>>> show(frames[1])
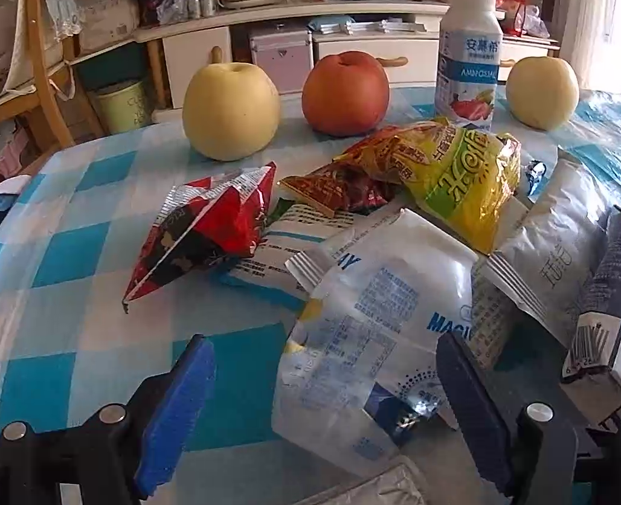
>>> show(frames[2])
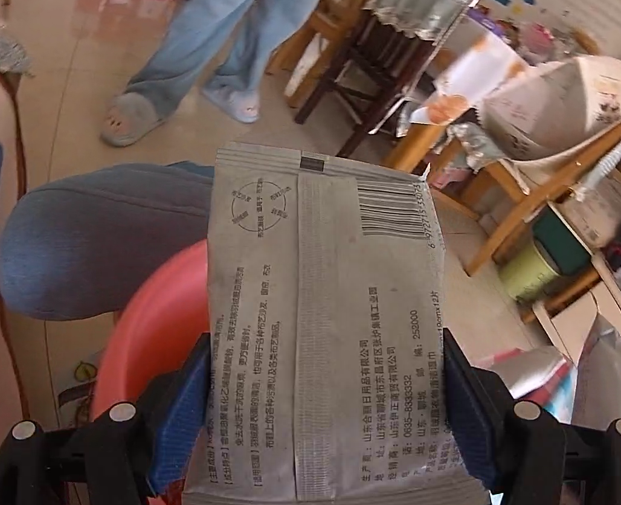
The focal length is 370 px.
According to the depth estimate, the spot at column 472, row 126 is 1289 mm from the camera.
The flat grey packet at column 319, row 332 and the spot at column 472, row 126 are 1434 mm apart.
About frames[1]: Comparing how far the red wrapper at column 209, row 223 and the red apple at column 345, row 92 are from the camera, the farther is the red apple.
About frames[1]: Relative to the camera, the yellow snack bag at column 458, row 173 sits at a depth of 163 mm.
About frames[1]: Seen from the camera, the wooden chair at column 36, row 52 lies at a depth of 810 mm.
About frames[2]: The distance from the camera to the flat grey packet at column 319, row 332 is 106 mm.
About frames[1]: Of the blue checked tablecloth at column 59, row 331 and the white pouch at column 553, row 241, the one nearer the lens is the white pouch.
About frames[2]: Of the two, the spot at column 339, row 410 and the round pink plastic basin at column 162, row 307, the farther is the round pink plastic basin at column 162, row 307.
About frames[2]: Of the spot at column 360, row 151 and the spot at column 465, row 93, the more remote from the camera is the spot at column 360, row 151.
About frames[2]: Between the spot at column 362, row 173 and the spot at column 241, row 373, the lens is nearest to the spot at column 241, row 373.
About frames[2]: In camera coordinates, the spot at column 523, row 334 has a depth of 1346 mm.
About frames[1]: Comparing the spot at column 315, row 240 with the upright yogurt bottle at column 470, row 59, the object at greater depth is the upright yogurt bottle at column 470, row 59.
